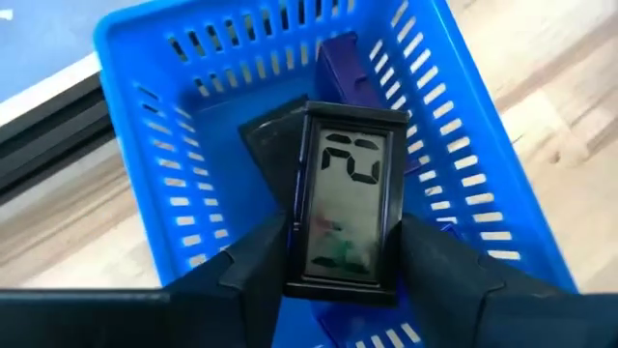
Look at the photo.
Question: What width must the gripper clear to close on the grey display, in millimetres?
Answer: 21 millimetres

Question: Compute the real length of the grey display. Use millimetres.
Answer: 45 millimetres

